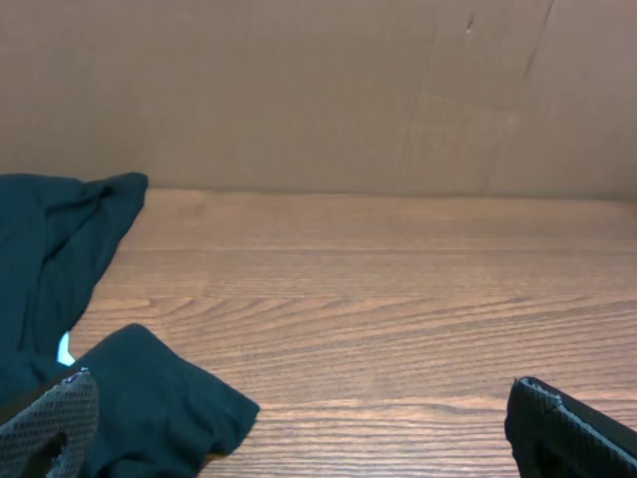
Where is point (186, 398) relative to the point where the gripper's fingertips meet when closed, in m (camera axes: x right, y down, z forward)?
(-0.081, 0.069, 0.179)

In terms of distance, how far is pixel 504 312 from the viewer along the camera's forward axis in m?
0.42

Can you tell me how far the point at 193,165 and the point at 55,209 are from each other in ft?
0.61

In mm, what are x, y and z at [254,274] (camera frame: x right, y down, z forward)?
(-66, 36, 437)

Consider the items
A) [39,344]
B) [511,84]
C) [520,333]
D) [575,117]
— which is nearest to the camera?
[39,344]

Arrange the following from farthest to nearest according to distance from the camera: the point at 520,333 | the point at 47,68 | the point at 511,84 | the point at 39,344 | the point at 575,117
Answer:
the point at 575,117 > the point at 511,84 > the point at 47,68 > the point at 520,333 > the point at 39,344

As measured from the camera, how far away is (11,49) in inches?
18.95

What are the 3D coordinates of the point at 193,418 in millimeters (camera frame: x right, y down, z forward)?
(-78, 112, 264)

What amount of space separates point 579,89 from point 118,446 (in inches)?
26.61

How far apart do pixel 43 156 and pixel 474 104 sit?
0.58m

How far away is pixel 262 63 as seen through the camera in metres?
0.52

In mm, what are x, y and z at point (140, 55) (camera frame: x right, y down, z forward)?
(-211, -217, 501)

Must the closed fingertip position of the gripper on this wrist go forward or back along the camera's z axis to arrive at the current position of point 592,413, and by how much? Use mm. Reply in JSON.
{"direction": "back", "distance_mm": 19}

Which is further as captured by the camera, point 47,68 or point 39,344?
point 47,68

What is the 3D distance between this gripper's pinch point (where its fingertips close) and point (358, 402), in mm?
231

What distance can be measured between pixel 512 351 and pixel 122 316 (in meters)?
0.34

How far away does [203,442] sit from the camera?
253 mm

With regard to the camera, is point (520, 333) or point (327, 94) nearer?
point (520, 333)

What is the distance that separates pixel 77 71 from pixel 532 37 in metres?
0.56

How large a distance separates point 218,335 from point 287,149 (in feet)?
1.04

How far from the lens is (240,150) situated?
1.922ft

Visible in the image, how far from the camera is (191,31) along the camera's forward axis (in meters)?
0.49

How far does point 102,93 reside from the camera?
521 mm

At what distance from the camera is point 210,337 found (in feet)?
1.15

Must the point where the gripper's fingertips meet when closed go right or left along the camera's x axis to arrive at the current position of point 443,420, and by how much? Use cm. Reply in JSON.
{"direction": "right", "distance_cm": 9.1}

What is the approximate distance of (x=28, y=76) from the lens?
500 millimetres
